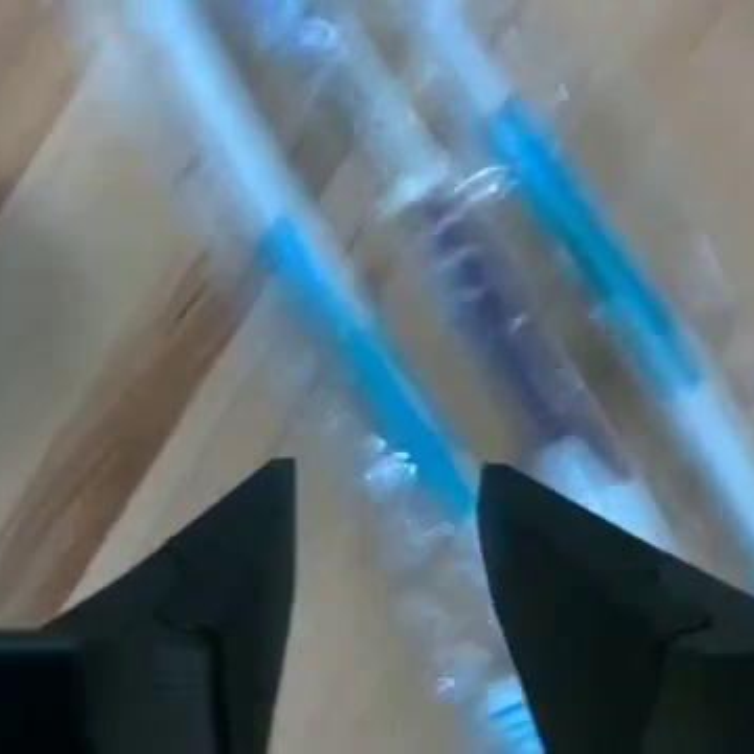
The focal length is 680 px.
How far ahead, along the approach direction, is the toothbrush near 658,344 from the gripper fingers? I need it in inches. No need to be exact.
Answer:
approximately 1 inch
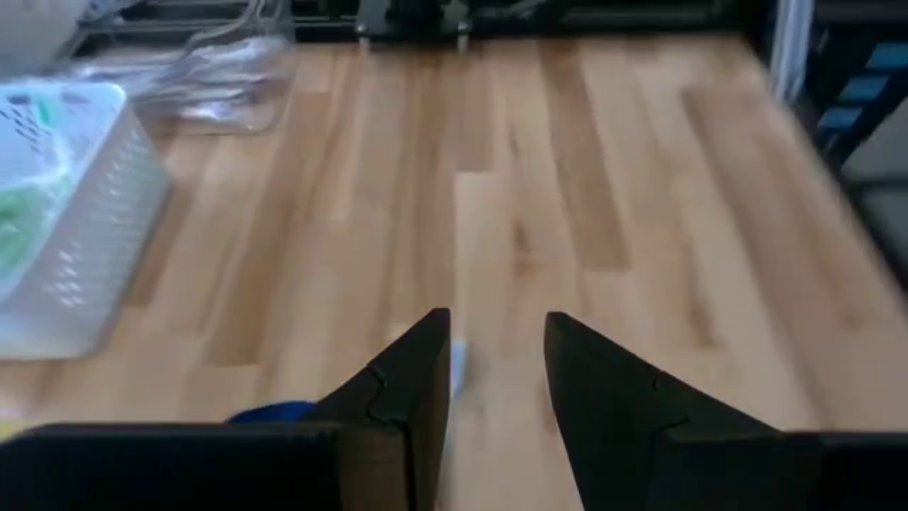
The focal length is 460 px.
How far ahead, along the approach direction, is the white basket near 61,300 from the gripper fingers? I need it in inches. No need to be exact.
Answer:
approximately 6 inches
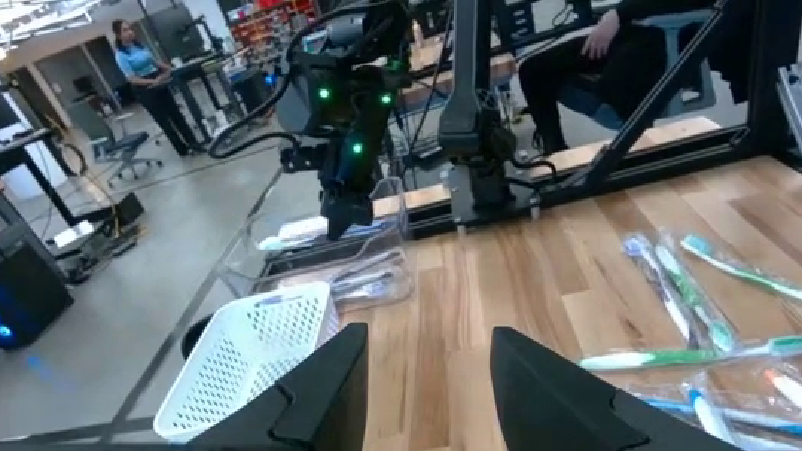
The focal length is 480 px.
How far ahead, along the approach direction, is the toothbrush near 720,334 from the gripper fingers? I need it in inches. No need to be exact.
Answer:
approximately 11 inches
